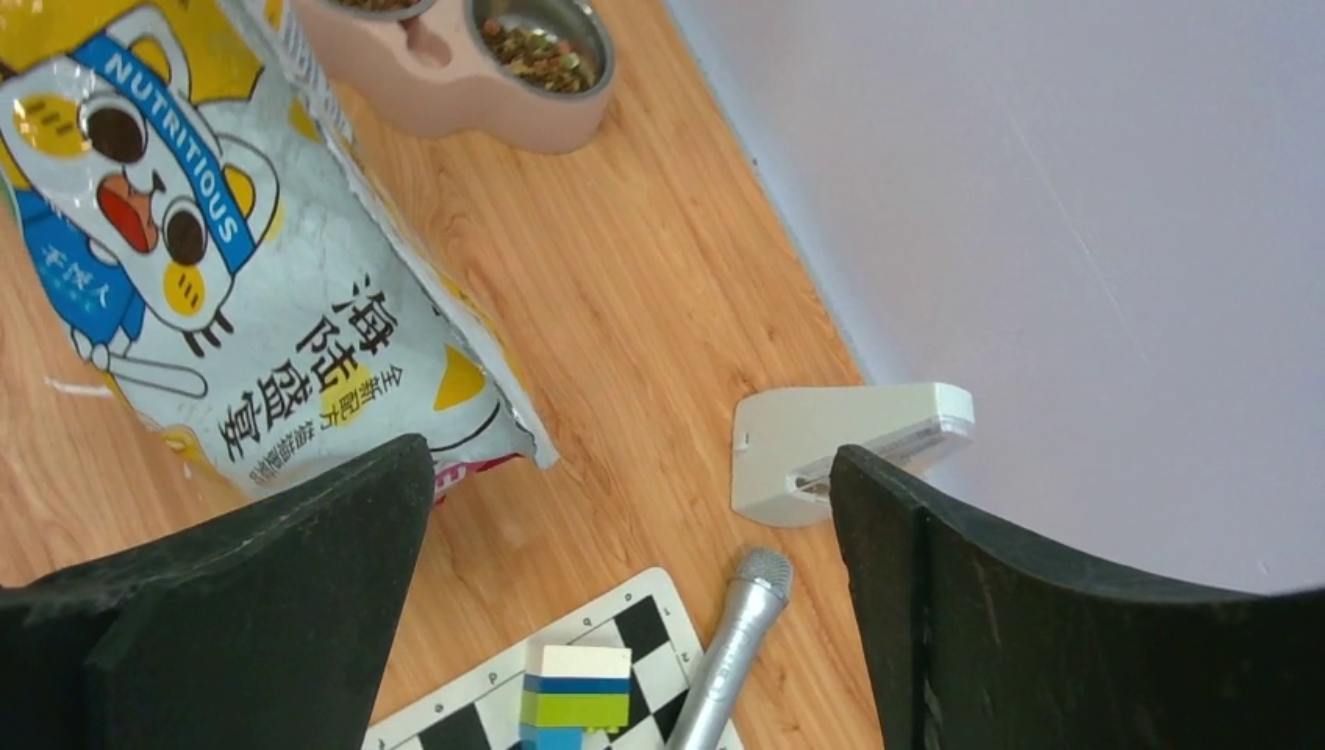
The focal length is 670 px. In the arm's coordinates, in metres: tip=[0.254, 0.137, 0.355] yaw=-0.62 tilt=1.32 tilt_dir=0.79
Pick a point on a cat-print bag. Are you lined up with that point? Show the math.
Cat-print bag: pixel (264, 319)
Where the gripper would land if lowered vertically: (367, 577)
Offset right in the image ≈ -0.080 m
Offset up in the image ≈ 0.072 m
Image right, in the arm's axes = (cos(yaw), sin(yaw)) = (cos(-0.62), sin(-0.62)) = (0.814, -0.581)
Image up, in the arm's axes = (-sin(yaw), cos(yaw)) = (0.581, 0.814)
Move = offset right × image right + offset up × image up = -0.080 × (0.814, -0.581) + 0.072 × (0.581, 0.814) = (-0.023, 0.105) m
Target = tip + move = (0.254, 0.137) + (-0.023, 0.105) = (0.231, 0.242) m
Length of the move = √((-0.023)² + 0.105²) = 0.107 m
Lined up (within 0.02 m)? 0.107 ≥ 0.02, so no
